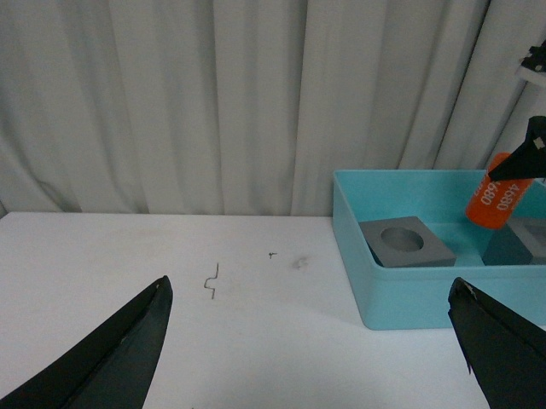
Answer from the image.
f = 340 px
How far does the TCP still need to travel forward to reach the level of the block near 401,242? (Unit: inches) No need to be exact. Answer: 11 in
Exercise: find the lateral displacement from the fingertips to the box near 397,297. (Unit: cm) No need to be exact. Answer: right by 13 cm
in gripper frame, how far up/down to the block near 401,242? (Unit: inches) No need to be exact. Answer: down by 7 in
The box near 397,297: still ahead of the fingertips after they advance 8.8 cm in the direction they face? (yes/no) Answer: yes
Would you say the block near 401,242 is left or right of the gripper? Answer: right
